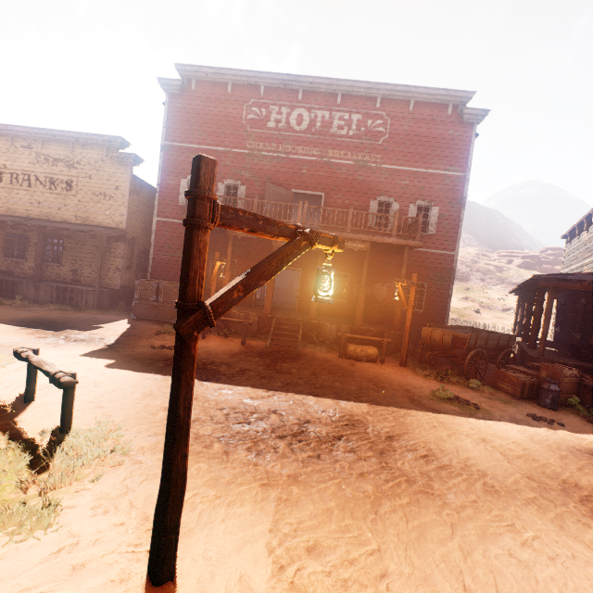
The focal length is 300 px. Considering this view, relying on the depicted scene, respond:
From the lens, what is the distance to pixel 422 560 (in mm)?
2906

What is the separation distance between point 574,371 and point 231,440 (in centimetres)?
953

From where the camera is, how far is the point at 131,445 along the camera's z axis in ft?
13.0

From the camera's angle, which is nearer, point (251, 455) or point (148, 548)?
point (148, 548)

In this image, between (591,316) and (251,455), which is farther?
(591,316)

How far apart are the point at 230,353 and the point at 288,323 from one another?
398cm

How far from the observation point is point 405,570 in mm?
2764

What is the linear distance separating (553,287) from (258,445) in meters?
11.2

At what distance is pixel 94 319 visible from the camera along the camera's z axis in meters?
12.3

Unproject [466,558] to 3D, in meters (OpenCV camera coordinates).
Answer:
(1.72, 2.64, 2.99)

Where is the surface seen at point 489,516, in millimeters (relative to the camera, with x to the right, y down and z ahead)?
(2349, 2676, 3605)

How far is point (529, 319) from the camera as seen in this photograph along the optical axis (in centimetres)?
1425

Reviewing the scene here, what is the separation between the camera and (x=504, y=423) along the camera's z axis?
655 centimetres

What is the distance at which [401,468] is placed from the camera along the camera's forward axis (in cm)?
440

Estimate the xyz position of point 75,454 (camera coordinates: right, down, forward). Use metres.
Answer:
(-2.79, 2.00, 3.75)

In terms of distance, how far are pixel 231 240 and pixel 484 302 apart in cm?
3704

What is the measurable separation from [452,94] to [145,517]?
63.2ft

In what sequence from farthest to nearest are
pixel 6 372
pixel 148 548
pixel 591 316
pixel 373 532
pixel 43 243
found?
pixel 43 243 > pixel 591 316 > pixel 6 372 > pixel 373 532 > pixel 148 548

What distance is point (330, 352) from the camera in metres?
11.6

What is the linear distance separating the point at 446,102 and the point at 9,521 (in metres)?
19.8

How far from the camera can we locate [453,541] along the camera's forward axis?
317cm

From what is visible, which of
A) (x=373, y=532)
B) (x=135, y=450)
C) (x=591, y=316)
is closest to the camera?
(x=373, y=532)

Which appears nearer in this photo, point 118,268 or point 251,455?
point 251,455
